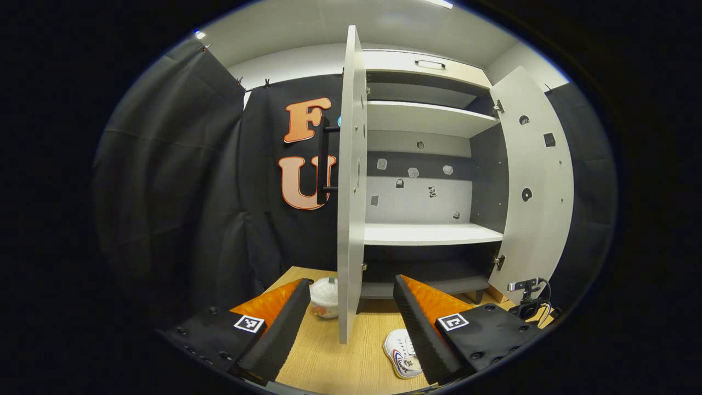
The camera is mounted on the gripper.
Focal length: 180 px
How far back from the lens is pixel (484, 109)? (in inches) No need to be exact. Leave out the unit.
17
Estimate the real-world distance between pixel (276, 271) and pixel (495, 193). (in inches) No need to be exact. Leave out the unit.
45
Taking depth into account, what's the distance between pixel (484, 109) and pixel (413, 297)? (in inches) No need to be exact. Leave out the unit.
29
